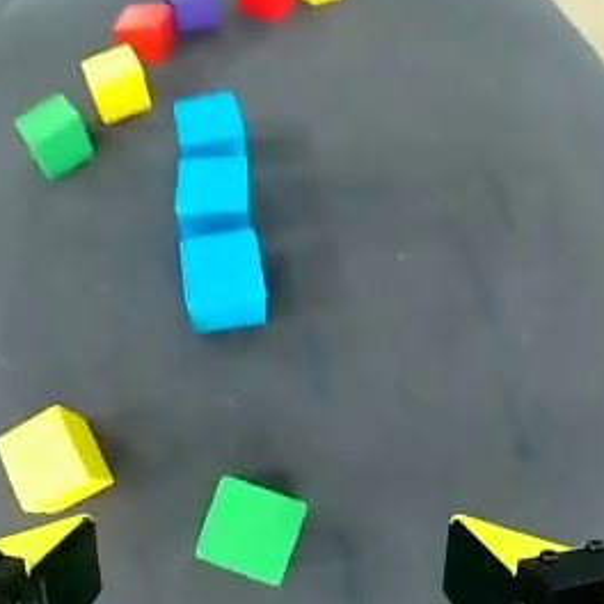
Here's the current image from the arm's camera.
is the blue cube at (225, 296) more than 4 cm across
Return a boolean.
False
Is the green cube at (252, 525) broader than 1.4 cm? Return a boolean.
True
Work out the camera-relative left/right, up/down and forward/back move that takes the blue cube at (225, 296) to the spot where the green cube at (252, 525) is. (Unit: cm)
1.2 cm to the right; 7.7 cm down; 2.8 cm back.
